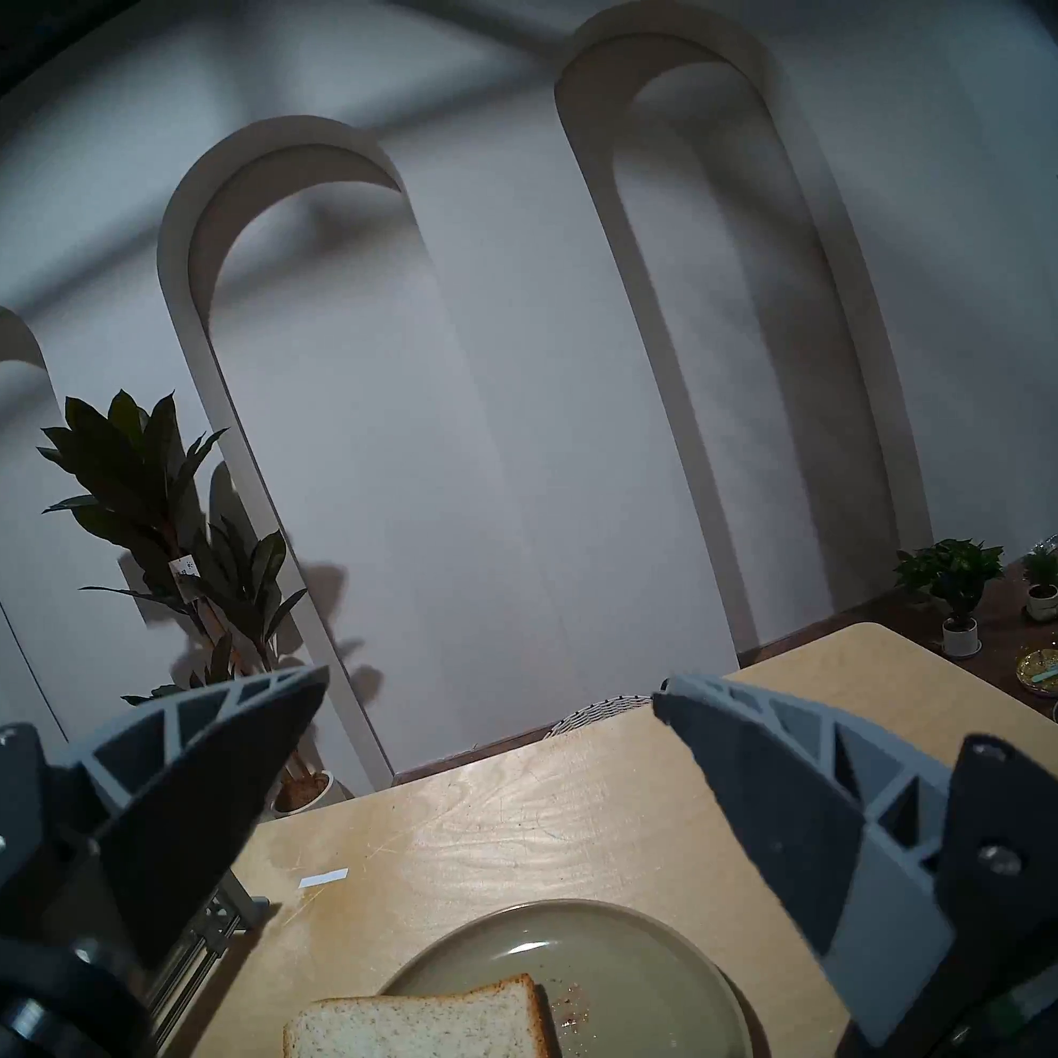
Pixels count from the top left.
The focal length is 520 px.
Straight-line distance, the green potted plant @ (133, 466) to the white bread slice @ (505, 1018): 58.8 inches.
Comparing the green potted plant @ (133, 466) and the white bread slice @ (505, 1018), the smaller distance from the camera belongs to the white bread slice.
